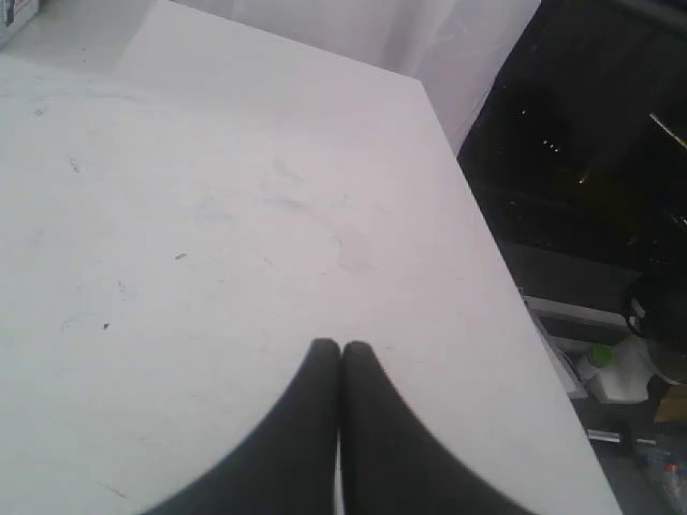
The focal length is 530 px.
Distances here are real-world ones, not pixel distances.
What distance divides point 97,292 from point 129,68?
10.94 inches

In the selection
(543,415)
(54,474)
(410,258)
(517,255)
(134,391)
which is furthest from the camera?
(517,255)

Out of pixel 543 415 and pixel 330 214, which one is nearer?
pixel 543 415

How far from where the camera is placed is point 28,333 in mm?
264

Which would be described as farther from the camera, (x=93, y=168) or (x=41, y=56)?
(x=41, y=56)

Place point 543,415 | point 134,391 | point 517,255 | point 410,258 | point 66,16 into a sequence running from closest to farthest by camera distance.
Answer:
point 134,391, point 543,415, point 410,258, point 66,16, point 517,255

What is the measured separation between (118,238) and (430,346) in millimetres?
208

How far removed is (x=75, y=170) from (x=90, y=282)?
10.4 cm

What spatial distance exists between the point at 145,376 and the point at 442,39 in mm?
704

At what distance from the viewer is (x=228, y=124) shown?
475 mm

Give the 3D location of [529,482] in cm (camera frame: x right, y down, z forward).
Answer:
(10.2, 13.3, 29.0)

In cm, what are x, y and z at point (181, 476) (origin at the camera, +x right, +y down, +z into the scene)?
(-7.1, 10.6, 23.7)

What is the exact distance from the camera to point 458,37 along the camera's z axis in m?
0.808

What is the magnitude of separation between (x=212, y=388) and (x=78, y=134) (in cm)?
23.3

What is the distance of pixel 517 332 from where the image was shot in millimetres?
382

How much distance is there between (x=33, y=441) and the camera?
228 millimetres

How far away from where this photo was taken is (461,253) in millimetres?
436

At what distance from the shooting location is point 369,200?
1.493 ft

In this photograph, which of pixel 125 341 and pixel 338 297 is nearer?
pixel 125 341

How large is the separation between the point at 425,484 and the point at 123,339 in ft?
0.808

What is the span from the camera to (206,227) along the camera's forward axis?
1.185 ft

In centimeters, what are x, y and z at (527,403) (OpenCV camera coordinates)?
(11.6, 10.4, 33.3)

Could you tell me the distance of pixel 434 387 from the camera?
318 millimetres
